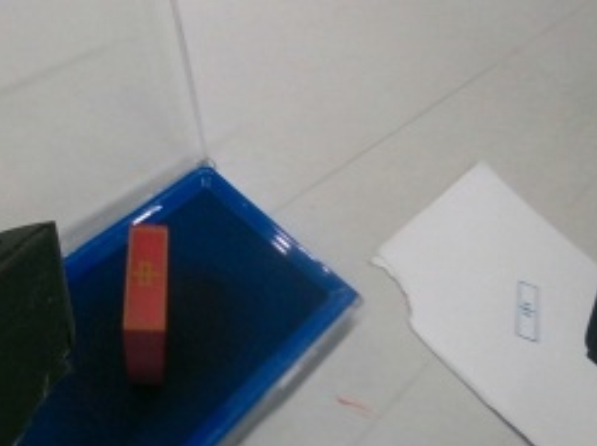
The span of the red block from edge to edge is 0.012 meters.
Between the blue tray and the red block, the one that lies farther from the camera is the blue tray.
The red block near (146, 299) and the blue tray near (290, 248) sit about 0.073 meters from each other.
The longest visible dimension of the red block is 0.049 meters.
